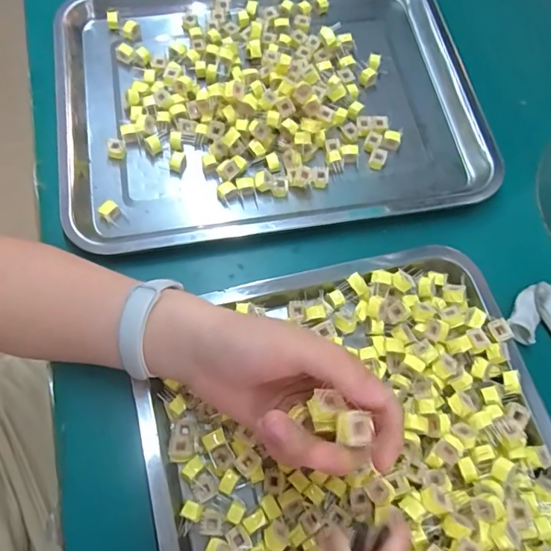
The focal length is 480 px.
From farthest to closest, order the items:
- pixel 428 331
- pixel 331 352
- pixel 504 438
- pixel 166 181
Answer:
pixel 166 181, pixel 428 331, pixel 504 438, pixel 331 352

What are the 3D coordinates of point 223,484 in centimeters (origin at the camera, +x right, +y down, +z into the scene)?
(-3.7, 14.7, 34.1)

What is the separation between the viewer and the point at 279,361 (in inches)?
10.07

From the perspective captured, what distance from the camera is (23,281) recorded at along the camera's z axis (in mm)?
321

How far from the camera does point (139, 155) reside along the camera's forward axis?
0.438 metres

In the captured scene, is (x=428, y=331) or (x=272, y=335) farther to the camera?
(x=428, y=331)

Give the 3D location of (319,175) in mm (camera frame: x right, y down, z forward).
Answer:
(40, -92, 434)

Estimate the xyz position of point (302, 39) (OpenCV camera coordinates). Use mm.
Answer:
(27, -242, 480)

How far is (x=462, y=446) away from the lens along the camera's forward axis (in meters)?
0.342

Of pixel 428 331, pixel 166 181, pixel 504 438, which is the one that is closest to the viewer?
pixel 504 438

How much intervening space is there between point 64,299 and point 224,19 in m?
0.338

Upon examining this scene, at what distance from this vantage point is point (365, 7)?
519 mm

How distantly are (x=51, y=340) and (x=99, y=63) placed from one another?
294 millimetres

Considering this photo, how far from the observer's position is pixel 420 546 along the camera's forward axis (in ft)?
1.044

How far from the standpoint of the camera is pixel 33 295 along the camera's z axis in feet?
1.036

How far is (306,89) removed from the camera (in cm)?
43.0

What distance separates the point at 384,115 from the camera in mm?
463

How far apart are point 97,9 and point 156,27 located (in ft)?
0.199

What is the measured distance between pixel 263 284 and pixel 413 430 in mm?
152

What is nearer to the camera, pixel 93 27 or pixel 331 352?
pixel 331 352

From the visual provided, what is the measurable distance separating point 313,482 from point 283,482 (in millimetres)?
22

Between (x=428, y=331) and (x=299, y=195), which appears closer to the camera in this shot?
(x=428, y=331)

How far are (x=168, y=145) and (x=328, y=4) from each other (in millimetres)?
236
